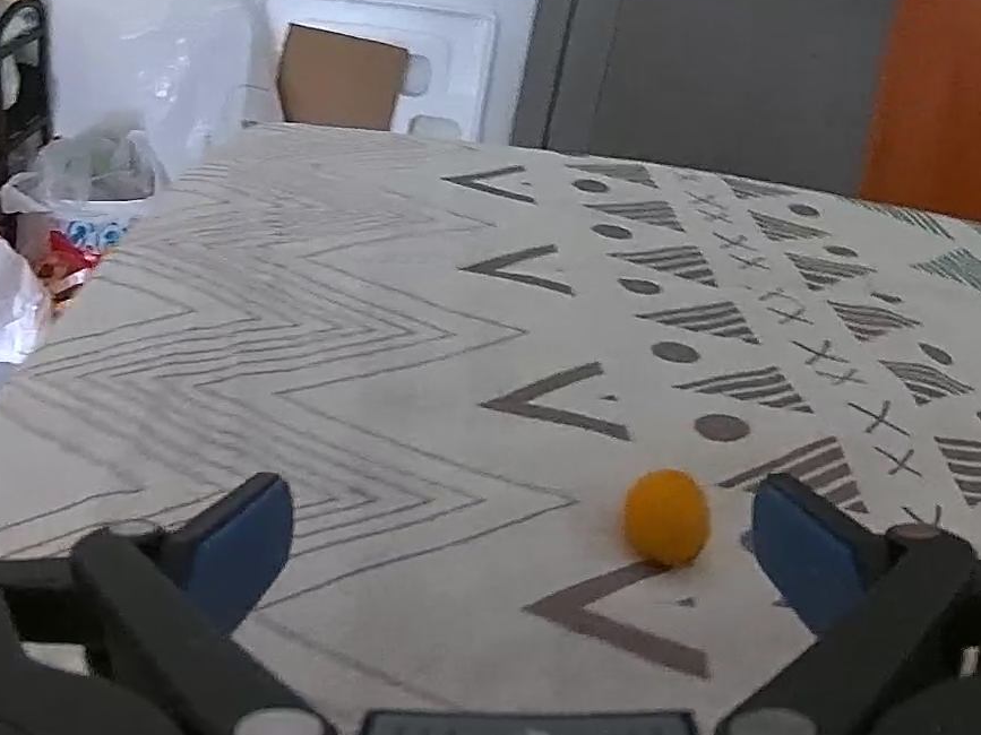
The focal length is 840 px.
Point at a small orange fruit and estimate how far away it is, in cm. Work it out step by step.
Position in the image: (663, 508)
Endpoints: (665, 469), (665, 565)
Span in the image = 565 − 469 = 96 px
True span ≈ 2.6 cm
Distance from the camera = focal length × true span ÷ span in the image = 840 × 2.6 ÷ 96 = 22.8 cm
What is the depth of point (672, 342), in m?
0.313
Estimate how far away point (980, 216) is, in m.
0.748
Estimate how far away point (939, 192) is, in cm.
70.4
